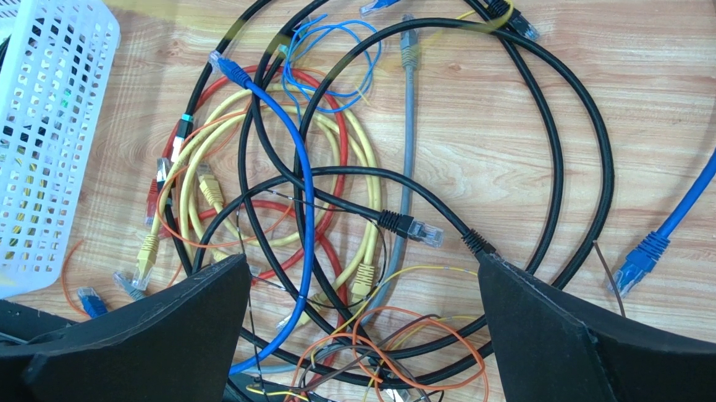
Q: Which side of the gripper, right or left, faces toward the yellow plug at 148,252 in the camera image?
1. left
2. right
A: 1
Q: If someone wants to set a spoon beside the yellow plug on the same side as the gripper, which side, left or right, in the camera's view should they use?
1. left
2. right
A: 2
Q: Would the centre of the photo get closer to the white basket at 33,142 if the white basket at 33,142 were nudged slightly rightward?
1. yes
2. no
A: 1
